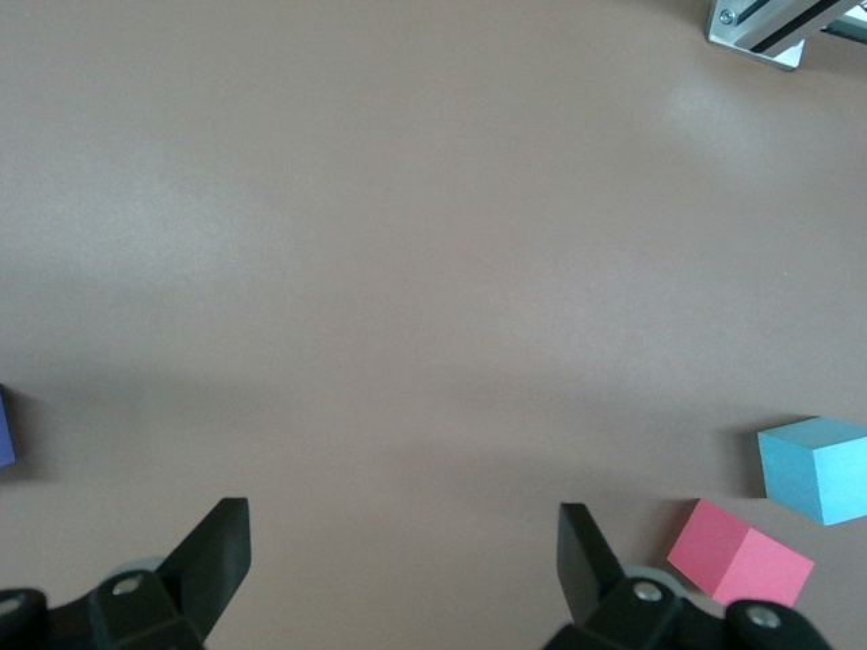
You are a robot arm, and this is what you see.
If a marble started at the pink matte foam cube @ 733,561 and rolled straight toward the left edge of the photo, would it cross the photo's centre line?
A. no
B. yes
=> B. yes
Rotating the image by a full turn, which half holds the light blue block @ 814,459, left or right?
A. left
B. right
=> B. right
